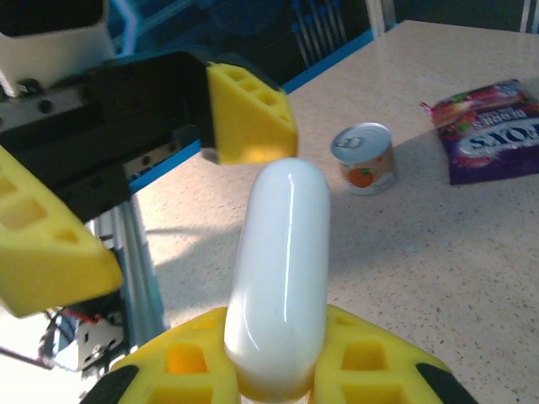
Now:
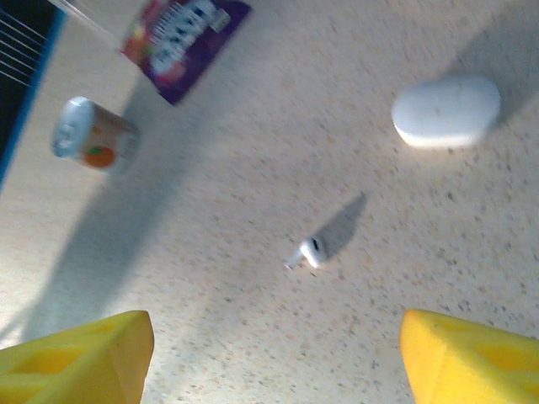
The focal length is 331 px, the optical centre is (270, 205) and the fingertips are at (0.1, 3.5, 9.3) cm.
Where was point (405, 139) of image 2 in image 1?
out of view
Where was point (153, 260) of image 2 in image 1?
[349, 290]
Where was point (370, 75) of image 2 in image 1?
out of view
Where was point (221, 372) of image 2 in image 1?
out of view
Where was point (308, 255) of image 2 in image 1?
out of view
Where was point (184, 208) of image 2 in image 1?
[409, 275]
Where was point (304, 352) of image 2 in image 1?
out of view
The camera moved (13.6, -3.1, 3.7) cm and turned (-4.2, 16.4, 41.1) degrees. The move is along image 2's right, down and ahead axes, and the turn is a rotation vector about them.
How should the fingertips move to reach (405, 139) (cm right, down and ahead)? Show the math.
Same point in image 1: out of view, so can't triangulate
Estimated depth: about 21.6 cm
Right of the camera = (x - centre x) * depth / focal length = (405 - 270) * 21.6 / 331 = 8.8 cm
Down from the camera = (y - centre y) * depth / focal length = (139 - 205) * 21.6 / 331 = -4.3 cm
Offset = (right, down, depth) - fingertips = (8.8, -4.3, 21.6) - (0.1, 3.5, 9.3) = (8.7, -7.8, 12.3) cm
If I closed now, would that point be between the fingertips? no
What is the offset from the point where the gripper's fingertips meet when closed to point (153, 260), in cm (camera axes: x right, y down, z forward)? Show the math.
Same point in image 1: (349, 290)
Lens distortion: small
Corrected for the turn = (349, 290) rotated by (4.2, -16.4, -41.1) degrees = (286, 226)
Shift in x = 286 - 153 = 133 px
Pixels from centre = 286 - 270 = 16 px
Depth = (focal length * move right - pixels from centre * move ahead) / shift = (331 * 13.6 - 16 * 3.7) / 133 = (4501.6 - 59.2) / 133 = 4442.4 / 133 = 33.4 cm
Right of the camera = (x - centre x) * depth / focal length = (153 - 270) * 33.4 / 331 = -11.8 cm
Down from the camera = (y - centre y) * depth / focal length = (260 - 205) * 33.4 / 331 = 5.5 cm
Offset = (right, down, depth) - fingertips = (-11.8, 5.5, 33.4) - (0.1, 3.5, 9.3) = (-11.9, 2.0, 24.1) cm
If I closed now, would that point be between the fingertips? no
